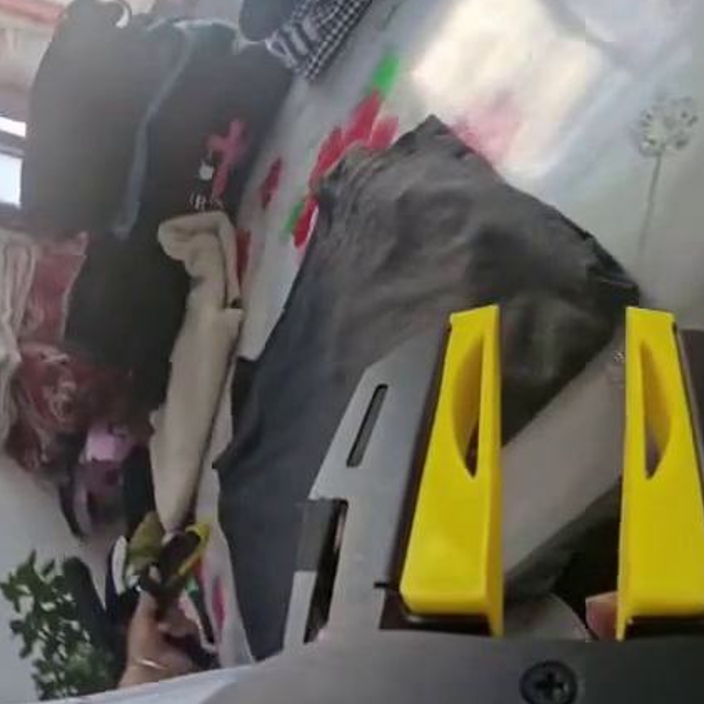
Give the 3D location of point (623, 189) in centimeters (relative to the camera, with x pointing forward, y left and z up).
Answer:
(18.3, -12.2, 7.7)

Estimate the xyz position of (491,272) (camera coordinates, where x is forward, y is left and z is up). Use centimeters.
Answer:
(22.6, -6.8, 4.0)

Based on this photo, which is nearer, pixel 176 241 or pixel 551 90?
pixel 551 90

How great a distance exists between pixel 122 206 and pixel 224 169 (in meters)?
0.186

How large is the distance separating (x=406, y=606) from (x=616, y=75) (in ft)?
0.843

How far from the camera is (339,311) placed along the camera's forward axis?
40.3 cm

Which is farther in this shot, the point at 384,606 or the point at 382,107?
the point at 382,107

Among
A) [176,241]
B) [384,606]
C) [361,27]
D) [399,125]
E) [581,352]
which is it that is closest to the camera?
[384,606]

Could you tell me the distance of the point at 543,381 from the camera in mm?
202

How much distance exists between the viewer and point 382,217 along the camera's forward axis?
33.2 cm

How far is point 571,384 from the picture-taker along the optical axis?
7.65 inches

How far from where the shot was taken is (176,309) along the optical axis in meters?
0.896

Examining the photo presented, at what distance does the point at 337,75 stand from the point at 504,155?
40.1 centimetres

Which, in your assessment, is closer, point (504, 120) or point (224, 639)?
point (504, 120)

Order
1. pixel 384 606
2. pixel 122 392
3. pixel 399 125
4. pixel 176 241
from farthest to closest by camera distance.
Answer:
pixel 122 392 → pixel 176 241 → pixel 399 125 → pixel 384 606

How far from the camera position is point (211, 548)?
0.769 metres

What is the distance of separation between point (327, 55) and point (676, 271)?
59.2cm

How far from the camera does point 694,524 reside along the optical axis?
5.4 cm

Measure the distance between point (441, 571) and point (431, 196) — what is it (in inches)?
9.69

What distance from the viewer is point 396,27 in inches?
17.47

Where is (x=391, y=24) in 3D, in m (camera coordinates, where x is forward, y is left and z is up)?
(0.460, -0.017, 0.366)

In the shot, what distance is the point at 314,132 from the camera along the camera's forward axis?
581mm

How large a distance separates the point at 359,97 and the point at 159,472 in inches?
32.11
